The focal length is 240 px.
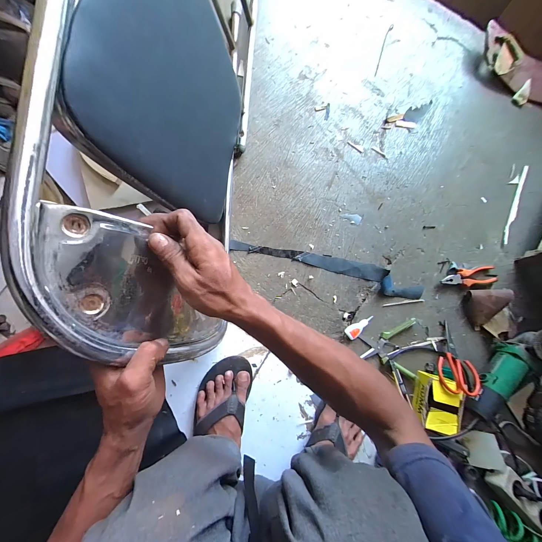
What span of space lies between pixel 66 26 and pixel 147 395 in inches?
14.77

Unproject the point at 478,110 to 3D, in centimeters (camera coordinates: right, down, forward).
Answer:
(61.4, -47.4, 70.0)

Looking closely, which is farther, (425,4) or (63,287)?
(425,4)

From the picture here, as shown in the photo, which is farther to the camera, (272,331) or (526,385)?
(526,385)

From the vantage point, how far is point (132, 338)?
271mm

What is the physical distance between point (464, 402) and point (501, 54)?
37.83 inches

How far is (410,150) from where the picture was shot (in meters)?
0.662

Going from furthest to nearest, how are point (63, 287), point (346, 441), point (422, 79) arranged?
point (422, 79) > point (346, 441) > point (63, 287)

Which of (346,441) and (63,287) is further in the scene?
(346,441)

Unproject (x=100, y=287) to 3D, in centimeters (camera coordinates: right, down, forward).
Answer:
(-16.9, 1.6, 23.4)

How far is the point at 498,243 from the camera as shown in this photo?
2.024 ft

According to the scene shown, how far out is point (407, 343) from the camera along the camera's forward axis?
61.3cm

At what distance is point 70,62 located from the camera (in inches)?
9.36

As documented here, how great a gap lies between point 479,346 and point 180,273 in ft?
2.557

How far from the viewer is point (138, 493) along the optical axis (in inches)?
7.96

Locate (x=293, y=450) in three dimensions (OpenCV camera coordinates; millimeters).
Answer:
(53, 415, 547)

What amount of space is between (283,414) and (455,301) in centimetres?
53.1

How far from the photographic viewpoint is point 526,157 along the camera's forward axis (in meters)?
0.643

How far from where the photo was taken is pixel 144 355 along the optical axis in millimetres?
244

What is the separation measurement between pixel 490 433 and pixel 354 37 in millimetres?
1148

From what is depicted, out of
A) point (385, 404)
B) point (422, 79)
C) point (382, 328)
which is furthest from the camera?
point (422, 79)

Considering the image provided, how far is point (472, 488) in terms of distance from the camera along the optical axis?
0.565m

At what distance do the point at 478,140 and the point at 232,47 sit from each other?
29.11 inches
